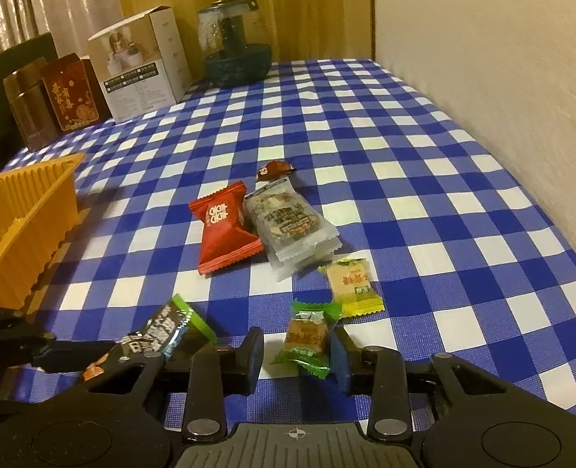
Compared to the small green-wrapped brown candy at (x=306, y=339), how much farther from the lens is the dark grainy bar at (x=289, y=224)?
A. 1.3 inches B. 12.4 inches C. 2.8 inches D. 5.8 inches
C
Camera distance of pixel (x=566, y=321)?
A. 5.7 inches B. 11.4 inches
A
how far away is pixel (x=205, y=8) from the camera in this shot
A. 26.4 inches B. 7.4 inches C. 17.2 inches D. 11.3 inches
C
